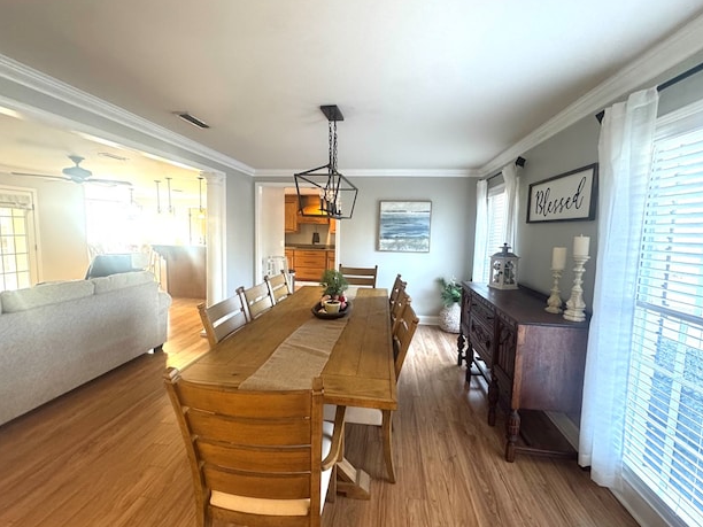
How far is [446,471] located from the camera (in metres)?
1.87

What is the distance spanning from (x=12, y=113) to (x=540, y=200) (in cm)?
376

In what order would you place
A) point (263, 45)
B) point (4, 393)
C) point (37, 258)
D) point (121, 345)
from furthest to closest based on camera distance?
point (37, 258) > point (121, 345) > point (4, 393) > point (263, 45)

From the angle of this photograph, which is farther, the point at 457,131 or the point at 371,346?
the point at 457,131

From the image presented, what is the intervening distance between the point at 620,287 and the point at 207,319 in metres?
2.16

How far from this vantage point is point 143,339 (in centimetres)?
323

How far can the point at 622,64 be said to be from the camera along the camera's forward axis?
168 centimetres

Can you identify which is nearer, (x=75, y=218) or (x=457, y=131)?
(x=457, y=131)

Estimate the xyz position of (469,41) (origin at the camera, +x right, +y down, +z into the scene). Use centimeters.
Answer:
(56, -105, 149)

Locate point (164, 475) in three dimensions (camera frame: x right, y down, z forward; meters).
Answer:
(-1.05, 1.20, 1.76)

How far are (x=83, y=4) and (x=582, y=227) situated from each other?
2.93 m

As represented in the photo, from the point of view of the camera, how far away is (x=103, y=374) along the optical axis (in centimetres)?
292

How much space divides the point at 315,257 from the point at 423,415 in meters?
6.02

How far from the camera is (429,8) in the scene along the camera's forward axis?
4.15 ft

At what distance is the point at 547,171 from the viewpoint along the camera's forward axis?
8.61 ft

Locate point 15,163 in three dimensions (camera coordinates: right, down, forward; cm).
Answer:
(-524, -156, 479)

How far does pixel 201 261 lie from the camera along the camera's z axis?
602 cm

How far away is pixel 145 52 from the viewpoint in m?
1.61

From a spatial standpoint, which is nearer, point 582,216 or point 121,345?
point 582,216

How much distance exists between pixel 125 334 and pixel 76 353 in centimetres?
48

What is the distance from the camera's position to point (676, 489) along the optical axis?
1.42 metres

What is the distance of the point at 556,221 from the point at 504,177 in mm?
961

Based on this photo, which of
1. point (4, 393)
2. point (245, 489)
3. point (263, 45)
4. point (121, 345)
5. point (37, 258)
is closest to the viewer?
point (245, 489)
